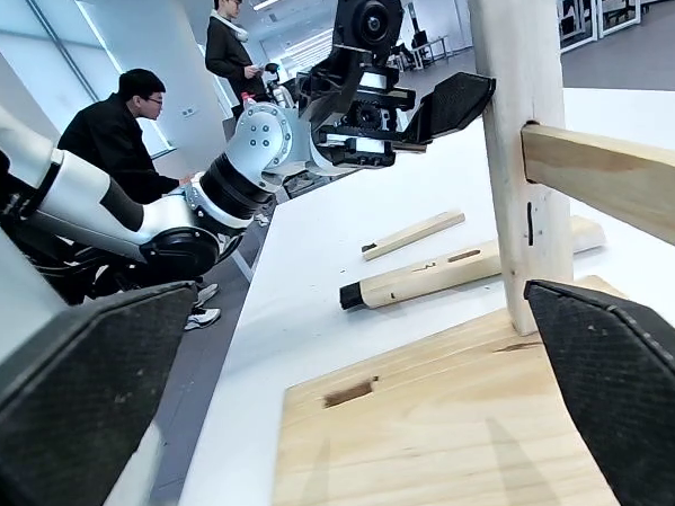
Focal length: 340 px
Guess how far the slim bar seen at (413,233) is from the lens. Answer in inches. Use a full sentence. In camera coordinates, the slim bar seen at (413,233) has a depth of 16.7 inches.
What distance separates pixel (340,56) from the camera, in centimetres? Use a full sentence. The distance from the camera to pixel (340,56) is 22.2 centimetres.
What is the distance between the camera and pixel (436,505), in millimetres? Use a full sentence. Seen from the camera, pixel (436,505) lies at a depth of 165 millimetres.
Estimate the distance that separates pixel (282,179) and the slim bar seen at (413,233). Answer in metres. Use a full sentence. In the real scene, pixel (282,179) and the slim bar seen at (413,233) are separated by 0.178 metres, point to point.
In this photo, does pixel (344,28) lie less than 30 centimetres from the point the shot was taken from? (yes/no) Yes
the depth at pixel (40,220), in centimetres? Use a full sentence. From where the picture was taken, pixel (40,220) is about 29.7 centimetres away.
